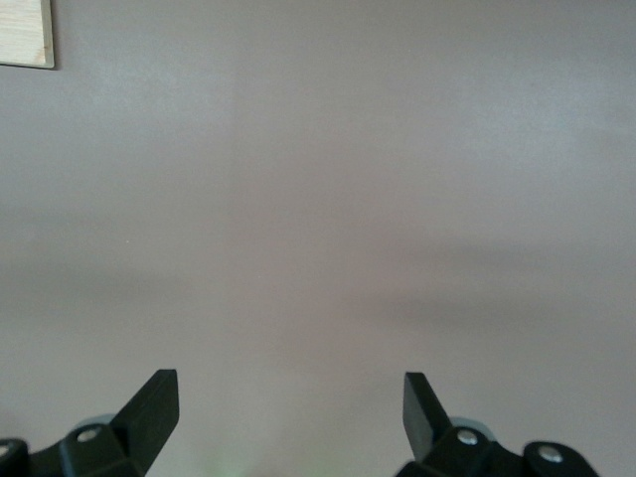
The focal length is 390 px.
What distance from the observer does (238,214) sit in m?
0.53

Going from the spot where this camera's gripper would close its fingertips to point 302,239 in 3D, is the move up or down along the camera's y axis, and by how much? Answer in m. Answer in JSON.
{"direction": "up", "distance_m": 0.060}

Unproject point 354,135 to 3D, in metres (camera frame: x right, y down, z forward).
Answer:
(0.045, -0.139, 0.510)

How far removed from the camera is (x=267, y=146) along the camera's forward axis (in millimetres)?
512

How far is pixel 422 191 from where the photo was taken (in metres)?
0.53

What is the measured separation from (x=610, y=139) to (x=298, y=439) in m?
0.64

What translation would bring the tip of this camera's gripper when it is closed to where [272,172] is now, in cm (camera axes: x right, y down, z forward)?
(-5.4, -15.1, 35.7)

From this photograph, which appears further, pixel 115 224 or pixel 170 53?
pixel 115 224

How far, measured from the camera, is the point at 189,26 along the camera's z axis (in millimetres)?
476

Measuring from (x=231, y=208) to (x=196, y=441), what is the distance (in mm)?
394

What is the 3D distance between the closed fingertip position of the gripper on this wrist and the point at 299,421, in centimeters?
51.0

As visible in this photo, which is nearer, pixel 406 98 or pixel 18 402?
pixel 406 98

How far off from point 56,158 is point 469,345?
0.65m

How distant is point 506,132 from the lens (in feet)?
1.67

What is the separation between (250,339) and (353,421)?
21.6 cm

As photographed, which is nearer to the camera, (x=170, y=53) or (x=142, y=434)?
(x=142, y=434)

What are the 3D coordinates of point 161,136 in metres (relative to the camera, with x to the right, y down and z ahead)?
(-0.211, -0.137, 0.508)

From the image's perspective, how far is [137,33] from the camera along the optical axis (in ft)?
1.57

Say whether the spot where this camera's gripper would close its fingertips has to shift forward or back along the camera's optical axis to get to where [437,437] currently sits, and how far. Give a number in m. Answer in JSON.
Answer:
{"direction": "back", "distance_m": 0.052}

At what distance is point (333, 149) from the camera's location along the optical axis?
514mm

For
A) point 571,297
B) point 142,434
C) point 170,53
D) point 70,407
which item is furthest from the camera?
point 70,407

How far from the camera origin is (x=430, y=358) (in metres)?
0.59

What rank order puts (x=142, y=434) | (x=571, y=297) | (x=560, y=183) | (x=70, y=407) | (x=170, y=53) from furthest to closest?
(x=70, y=407) > (x=571, y=297) > (x=560, y=183) > (x=170, y=53) > (x=142, y=434)

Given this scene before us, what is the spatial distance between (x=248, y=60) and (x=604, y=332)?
2.132 ft

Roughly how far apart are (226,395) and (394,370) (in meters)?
0.27

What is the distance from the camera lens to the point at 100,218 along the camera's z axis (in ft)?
1.75

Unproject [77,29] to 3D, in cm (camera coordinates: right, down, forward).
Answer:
(-30.4, -26.3, 47.6)
